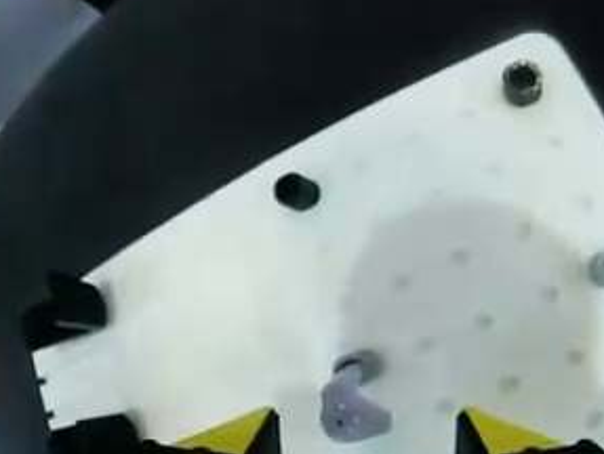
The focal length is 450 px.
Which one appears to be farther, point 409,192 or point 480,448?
point 409,192

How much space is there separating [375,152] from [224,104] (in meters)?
0.078

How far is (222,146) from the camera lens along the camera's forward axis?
0.182m

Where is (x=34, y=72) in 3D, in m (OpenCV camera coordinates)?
(-1.122, -0.634, 1.512)

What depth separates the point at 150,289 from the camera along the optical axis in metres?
0.183

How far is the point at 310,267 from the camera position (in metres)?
0.147

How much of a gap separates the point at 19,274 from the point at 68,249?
70 mm

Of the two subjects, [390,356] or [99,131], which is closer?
[390,356]

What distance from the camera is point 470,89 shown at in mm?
131

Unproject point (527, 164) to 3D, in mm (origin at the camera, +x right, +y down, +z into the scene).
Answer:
(65, -19, 118)

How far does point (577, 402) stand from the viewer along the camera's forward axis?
9.9 centimetres

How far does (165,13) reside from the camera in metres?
0.228

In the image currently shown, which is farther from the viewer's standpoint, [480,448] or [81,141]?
[81,141]

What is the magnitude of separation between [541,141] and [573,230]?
2.9 centimetres

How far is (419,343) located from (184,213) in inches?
4.24

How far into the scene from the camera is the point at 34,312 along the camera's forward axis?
193 mm

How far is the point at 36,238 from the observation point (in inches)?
9.88
